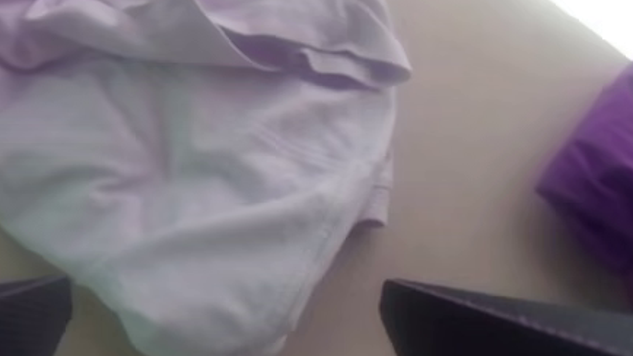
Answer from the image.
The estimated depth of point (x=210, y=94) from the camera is 0.220 m.
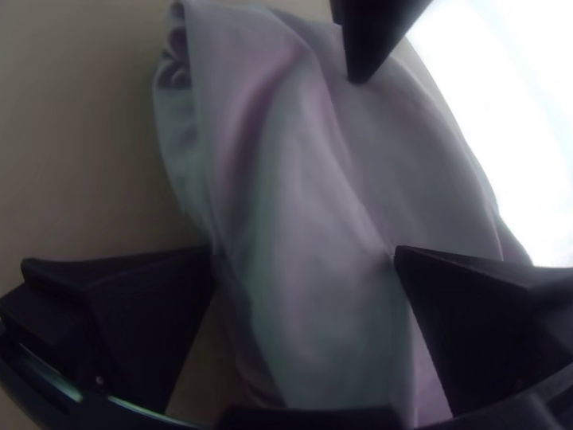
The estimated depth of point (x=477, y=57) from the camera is 0.388 m.
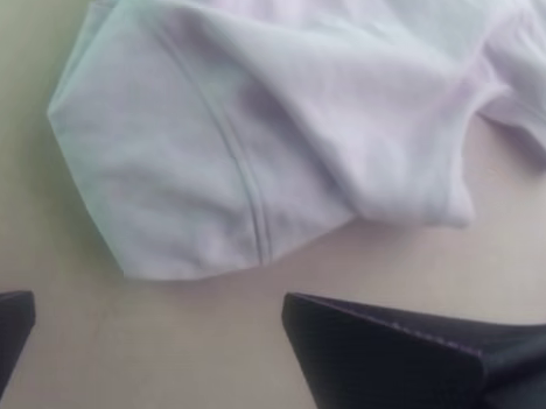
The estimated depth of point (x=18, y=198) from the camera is 0.156 m.
